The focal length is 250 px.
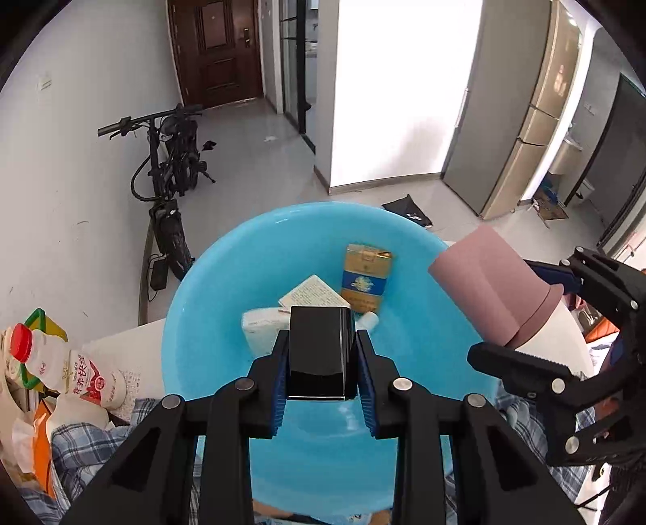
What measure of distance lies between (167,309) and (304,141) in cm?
184.0

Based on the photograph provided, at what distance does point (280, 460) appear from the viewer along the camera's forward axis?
0.162 m

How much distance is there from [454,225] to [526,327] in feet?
5.411

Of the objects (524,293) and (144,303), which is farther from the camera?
(144,303)

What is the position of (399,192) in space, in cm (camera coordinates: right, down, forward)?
(55.3, -58.0, 165.8)

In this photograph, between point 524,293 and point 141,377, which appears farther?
point 141,377

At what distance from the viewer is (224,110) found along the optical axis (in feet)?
9.116

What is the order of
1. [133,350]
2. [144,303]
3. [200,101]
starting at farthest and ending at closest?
[200,101] > [144,303] > [133,350]

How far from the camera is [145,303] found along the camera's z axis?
1.100 meters

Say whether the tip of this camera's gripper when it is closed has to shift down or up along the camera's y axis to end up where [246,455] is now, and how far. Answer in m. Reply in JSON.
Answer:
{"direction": "down", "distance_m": 0.017}

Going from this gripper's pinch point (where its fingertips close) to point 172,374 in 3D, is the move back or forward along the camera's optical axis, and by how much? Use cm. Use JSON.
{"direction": "forward", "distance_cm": 3.1}

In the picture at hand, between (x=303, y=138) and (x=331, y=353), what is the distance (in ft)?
7.943

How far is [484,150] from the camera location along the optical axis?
49.06 inches

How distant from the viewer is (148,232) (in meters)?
1.355

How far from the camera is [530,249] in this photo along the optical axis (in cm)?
143.1

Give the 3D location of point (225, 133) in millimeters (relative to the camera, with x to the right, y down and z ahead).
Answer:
(-1067, -1526, 2258)

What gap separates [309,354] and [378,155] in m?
1.634

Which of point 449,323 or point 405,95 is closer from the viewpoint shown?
point 449,323

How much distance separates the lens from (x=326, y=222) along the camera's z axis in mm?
284

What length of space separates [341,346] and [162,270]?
142.6 centimetres

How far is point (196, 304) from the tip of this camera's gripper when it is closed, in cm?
14.4

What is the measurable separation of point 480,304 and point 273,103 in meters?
3.544

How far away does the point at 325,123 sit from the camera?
1293 mm

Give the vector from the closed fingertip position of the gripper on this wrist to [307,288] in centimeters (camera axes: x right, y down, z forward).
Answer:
(-1.8, -1.7, 15.4)

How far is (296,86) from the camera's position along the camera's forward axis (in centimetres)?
180.2

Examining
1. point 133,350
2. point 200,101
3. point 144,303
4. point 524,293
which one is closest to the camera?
point 524,293

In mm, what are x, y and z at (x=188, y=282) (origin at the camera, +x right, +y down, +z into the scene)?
(-129, 9, 214)
